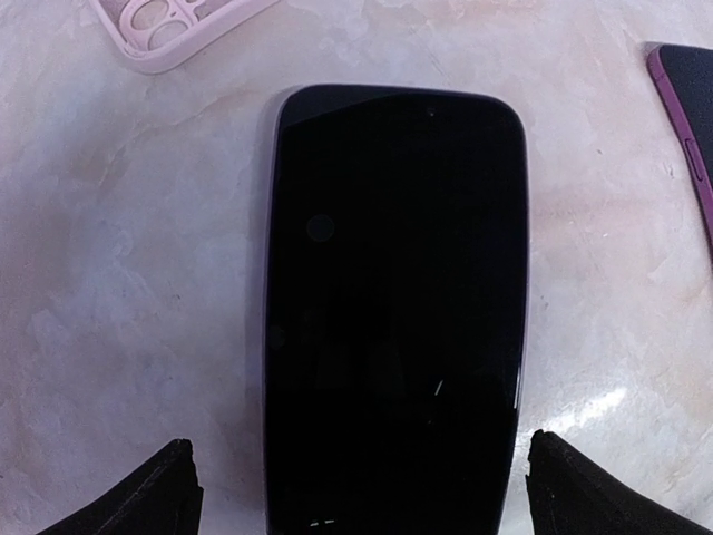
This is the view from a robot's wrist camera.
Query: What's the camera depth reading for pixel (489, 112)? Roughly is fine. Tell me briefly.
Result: Looks like 10 cm.
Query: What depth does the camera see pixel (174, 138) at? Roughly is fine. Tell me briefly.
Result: Estimated at 11 cm.
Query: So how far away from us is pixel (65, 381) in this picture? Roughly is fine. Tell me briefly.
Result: 11 cm.
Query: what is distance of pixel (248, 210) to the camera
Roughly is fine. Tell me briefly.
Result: It's roughly 11 cm from the lens.
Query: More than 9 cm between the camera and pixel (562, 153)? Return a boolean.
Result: true
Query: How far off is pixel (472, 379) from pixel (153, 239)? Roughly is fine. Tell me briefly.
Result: Somewhere around 10 cm.
